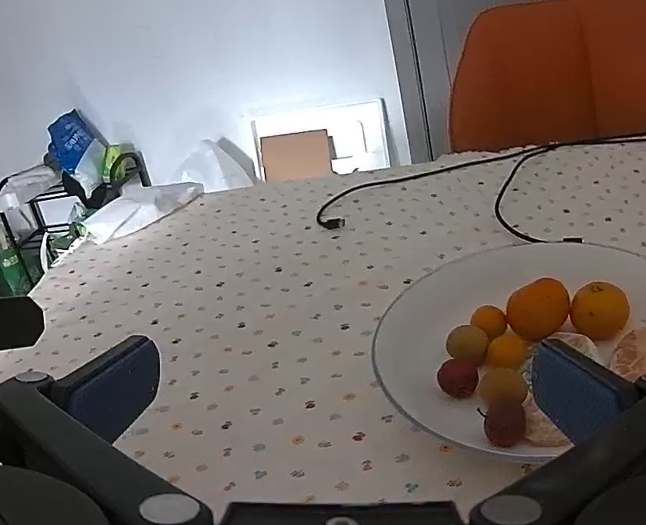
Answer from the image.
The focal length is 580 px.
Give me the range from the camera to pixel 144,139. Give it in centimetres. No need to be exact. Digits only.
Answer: 209
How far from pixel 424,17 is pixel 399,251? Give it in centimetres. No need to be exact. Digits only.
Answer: 142
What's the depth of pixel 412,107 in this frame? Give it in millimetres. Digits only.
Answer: 1854
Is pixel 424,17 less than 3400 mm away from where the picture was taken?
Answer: yes
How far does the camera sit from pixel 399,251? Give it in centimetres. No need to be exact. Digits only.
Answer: 53
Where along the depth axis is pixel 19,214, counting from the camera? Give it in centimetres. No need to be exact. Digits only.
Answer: 215
